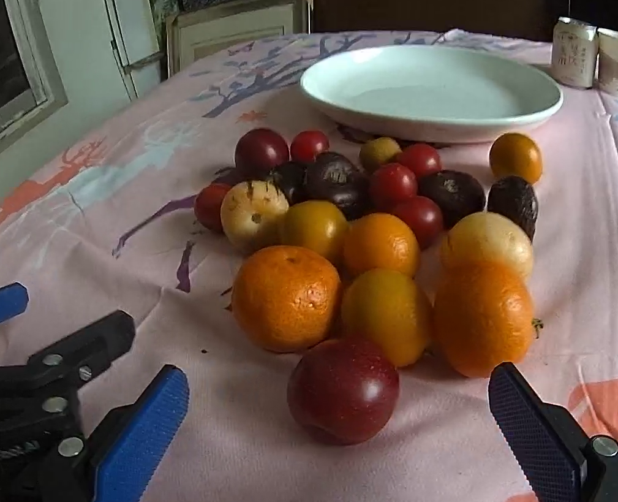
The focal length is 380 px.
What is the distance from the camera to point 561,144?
0.263m

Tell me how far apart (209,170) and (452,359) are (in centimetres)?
25.0

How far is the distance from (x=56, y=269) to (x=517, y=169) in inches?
13.16

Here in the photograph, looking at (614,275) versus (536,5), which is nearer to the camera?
(614,275)

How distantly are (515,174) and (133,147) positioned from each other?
37.3 cm

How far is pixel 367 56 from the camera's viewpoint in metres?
0.408

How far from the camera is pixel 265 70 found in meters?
0.516

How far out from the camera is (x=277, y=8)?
1.144m

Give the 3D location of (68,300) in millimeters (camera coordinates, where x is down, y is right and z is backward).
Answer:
(32, -162, -215)

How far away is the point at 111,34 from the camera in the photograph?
3.797 ft

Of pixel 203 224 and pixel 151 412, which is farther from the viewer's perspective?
pixel 203 224

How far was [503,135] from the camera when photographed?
0.224m

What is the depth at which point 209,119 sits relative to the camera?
0.398 m

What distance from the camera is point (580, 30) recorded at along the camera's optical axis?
319 mm

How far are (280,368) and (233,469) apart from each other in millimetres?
49

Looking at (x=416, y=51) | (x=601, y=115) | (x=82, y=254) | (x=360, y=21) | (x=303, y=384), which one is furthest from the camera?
(x=360, y=21)

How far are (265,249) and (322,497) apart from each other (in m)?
0.101

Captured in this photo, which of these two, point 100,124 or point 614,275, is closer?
point 614,275

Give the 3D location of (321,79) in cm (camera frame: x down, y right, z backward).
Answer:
(-18.0, 1.1, -37.0)

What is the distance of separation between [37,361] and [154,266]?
0.429 feet

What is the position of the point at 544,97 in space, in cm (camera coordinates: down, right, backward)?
(-15.0, 22.1, -28.8)

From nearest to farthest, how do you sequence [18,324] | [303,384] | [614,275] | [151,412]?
[151,412]
[303,384]
[614,275]
[18,324]

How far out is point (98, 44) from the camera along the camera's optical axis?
3.708ft
